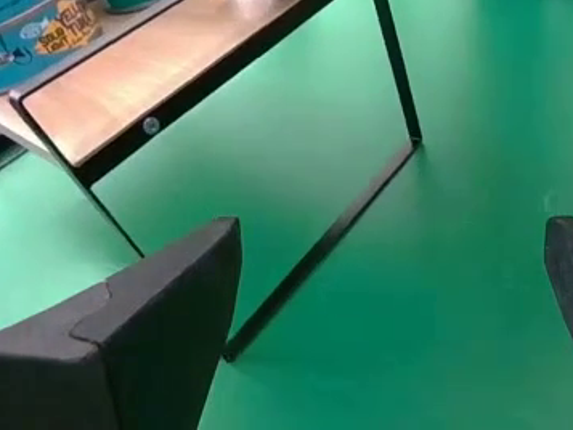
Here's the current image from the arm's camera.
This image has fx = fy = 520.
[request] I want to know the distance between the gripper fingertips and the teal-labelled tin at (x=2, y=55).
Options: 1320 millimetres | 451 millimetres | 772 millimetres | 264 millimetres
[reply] 264 millimetres
